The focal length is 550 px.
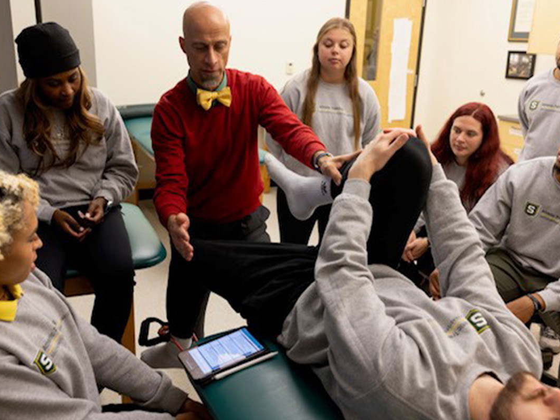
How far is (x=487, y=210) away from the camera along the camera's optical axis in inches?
87.2

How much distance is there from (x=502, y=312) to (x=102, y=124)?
4.65ft

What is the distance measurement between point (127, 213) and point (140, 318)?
29.5 inches

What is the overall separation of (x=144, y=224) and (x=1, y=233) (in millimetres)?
1054

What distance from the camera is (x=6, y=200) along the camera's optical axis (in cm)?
102

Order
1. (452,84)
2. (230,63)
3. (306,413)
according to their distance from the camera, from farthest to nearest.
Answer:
(452,84) > (230,63) > (306,413)

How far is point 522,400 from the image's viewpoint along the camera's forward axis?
96 cm

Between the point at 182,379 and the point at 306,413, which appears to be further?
the point at 182,379

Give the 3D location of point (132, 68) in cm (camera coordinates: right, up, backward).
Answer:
(-113, 109, -415)

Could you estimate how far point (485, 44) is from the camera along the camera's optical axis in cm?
530

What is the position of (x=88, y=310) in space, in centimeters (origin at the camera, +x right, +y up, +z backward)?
(-96, -50, -270)

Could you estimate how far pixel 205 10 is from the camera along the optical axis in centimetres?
164

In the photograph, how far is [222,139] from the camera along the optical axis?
184 cm

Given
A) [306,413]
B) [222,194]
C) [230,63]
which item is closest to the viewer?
[306,413]

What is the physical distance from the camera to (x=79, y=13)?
354 cm

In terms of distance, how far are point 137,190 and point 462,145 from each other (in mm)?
2662

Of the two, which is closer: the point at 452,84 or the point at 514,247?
the point at 514,247

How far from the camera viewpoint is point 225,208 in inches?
76.7

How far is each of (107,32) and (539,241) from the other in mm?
3281

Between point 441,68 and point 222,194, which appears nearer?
point 222,194

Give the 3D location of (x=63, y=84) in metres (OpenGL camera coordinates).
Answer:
(-0.71, 0.41, -1.76)

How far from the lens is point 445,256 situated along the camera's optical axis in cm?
135

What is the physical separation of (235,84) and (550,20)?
3.38 metres
